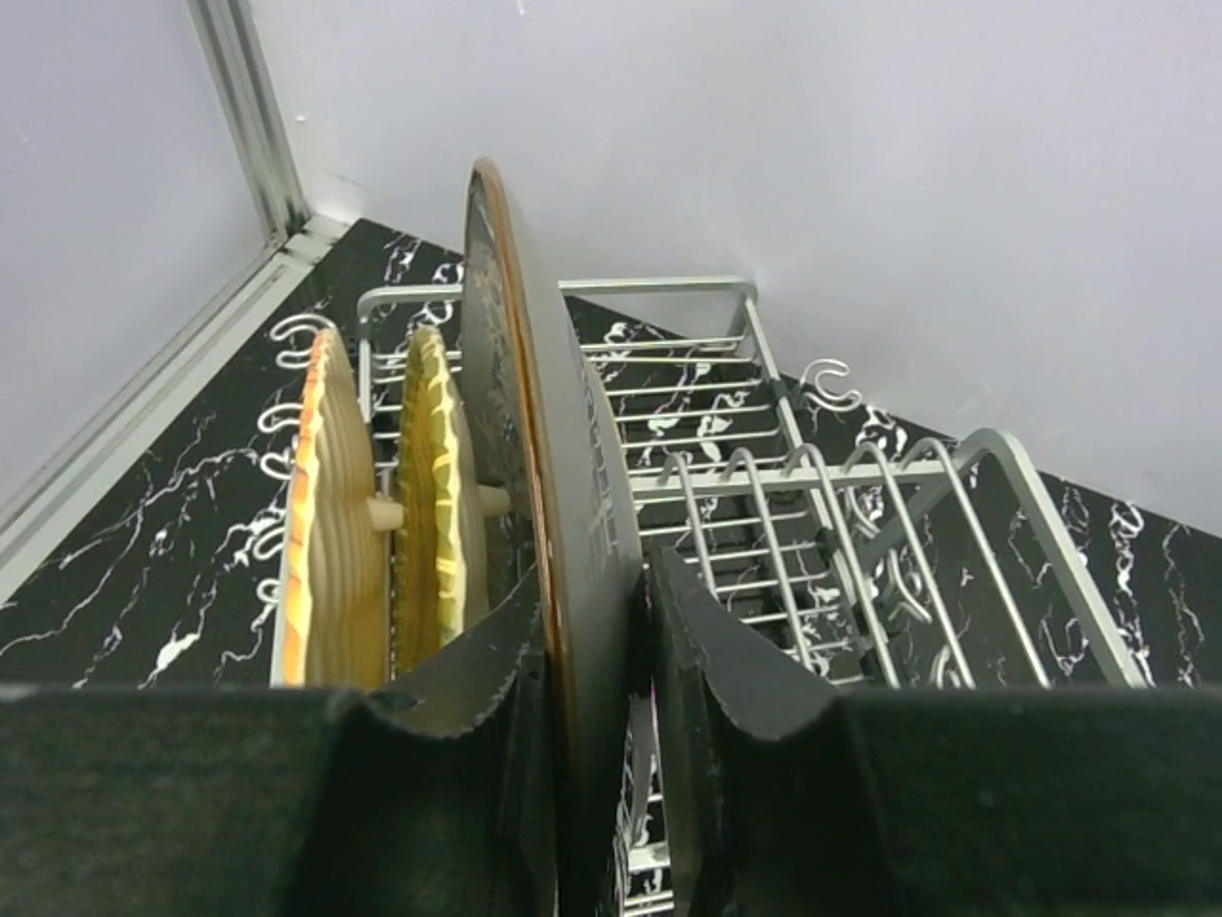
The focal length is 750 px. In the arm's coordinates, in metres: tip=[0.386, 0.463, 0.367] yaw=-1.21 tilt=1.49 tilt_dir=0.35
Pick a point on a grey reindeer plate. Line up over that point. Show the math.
Grey reindeer plate: at (541, 419)
Going straight down, the gripper lands at: (609, 564)
Error right in the picture ~ -0.014 m
Error up in the picture ~ -0.001 m
Picture right, in the arm's axes = (cos(yaw), sin(yaw)) = (cos(-1.21), sin(-1.21)) = (0.353, -0.936)
Picture up, in the arm's axes = (-sin(yaw), cos(yaw)) = (0.936, 0.353)
Move = error right * picture right + error up * picture up = -0.014 * (0.353, -0.936) + (-0.001) * (0.936, 0.353) = (-0.006, 0.013) m
New position = tip + move = (0.386, 0.463) + (-0.006, 0.013) = (0.380, 0.476) m
Length of the move = sqrt((-0.006)**2 + 0.013**2) = 0.014 m
Lined up to begin with (within 0.02 m)? 0.014 < 0.02, so yes
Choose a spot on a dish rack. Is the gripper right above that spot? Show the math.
Dish rack: at (812, 545)
Going straight down, the gripper lands at: (609, 564)
Error right in the picture ~ 0.173 m
Error up in the picture ~ 0.193 m
Picture right, in the arm's axes = (cos(yaw), sin(yaw)) = (cos(-1.21), sin(-1.21)) = (0.353, -0.936)
Picture up, in the arm's axes = (-sin(yaw), cos(yaw)) = (0.936, 0.353)
Move = error right * picture right + error up * picture up = 0.173 * (0.353, -0.936) + 0.193 * (0.936, 0.353) = (0.242, -0.094) m
New position = tip + move = (0.386, 0.463) + (0.242, -0.094) = (0.628, 0.369) m
Length of the move = sqrt(0.242**2 + (-0.094)**2) = 0.260 m
Lined up (within 0.02 m)? 0.260 >= 0.02, so no
